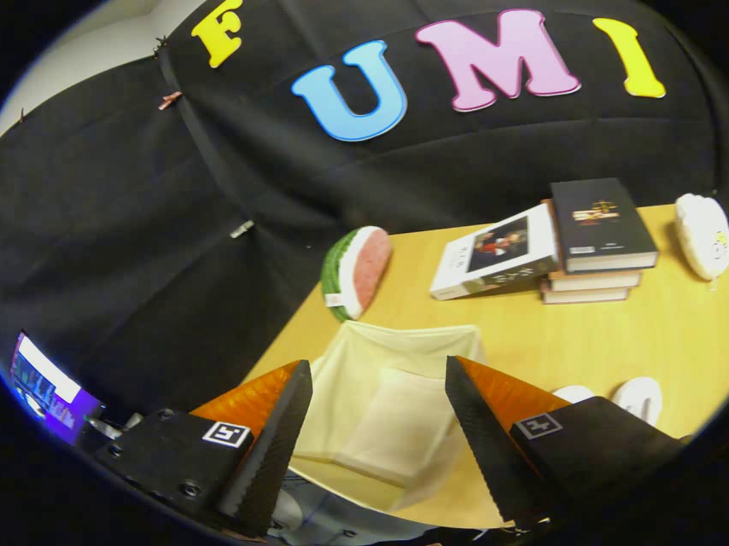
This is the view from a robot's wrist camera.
(1) Set the gripper width for the watermelon-slice cushion: how wide is it in mm? No need to be exact.
Solution: 144mm.
(2) the watermelon-slice cushion vs the cream fabric storage box, which is further away
Solution: The watermelon-slice cushion.
(3) If you measured straight from the cream fabric storage box @ [391, 392] to the watermelon-slice cushion @ [357, 271] with a ruler, what would you get in mm? No need to be exact.
Solution: 309mm.
